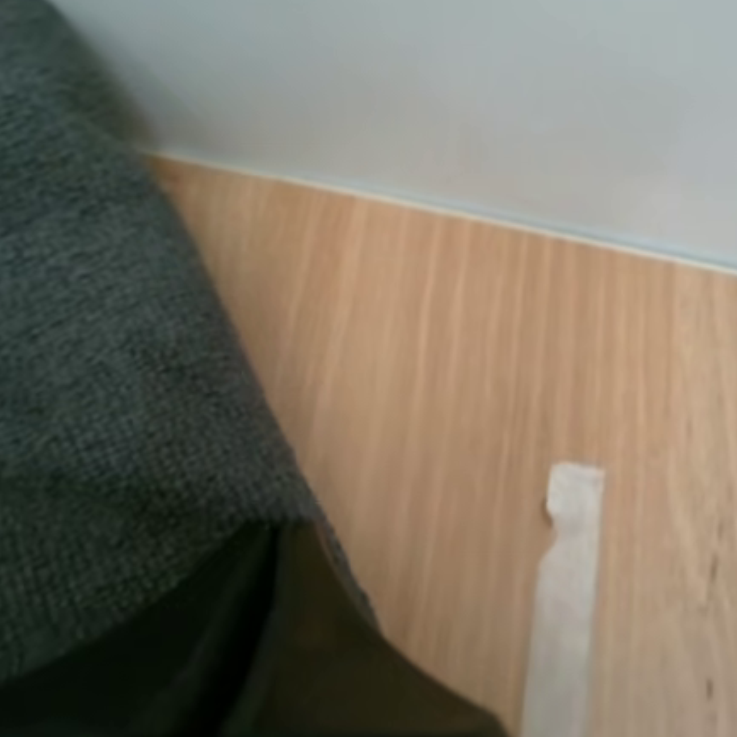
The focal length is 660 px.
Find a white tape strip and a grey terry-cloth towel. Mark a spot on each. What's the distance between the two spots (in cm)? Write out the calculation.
White tape strip: pixel (557, 679), depth: about 11.9 cm
Grey terry-cloth towel: pixel (46, 429), depth: about 11.6 cm
Difference across the image: about 10.2 cm
Depth difference = 11.9 - 11.6 = 0.3 cm
Distance = sqrt(difference across the image^2 + depth difference^2) = sqrt(10.2^2 + 0.3^2) = 10.2 cm
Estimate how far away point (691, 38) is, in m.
0.108
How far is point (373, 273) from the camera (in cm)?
14.8
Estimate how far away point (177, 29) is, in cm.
12.8
